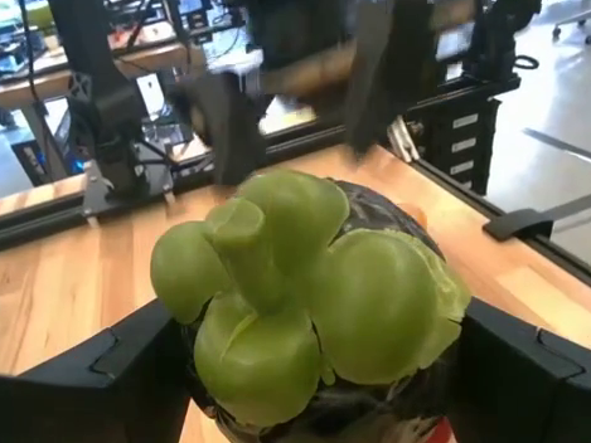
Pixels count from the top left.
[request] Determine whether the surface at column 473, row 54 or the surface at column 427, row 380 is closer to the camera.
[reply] surface at column 427, row 380
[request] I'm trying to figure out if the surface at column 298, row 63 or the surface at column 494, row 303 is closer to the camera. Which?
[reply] surface at column 298, row 63
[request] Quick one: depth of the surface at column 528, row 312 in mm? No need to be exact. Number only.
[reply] 326
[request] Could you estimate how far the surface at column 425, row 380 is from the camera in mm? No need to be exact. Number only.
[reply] 75
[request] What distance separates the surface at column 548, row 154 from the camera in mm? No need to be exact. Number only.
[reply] 2145
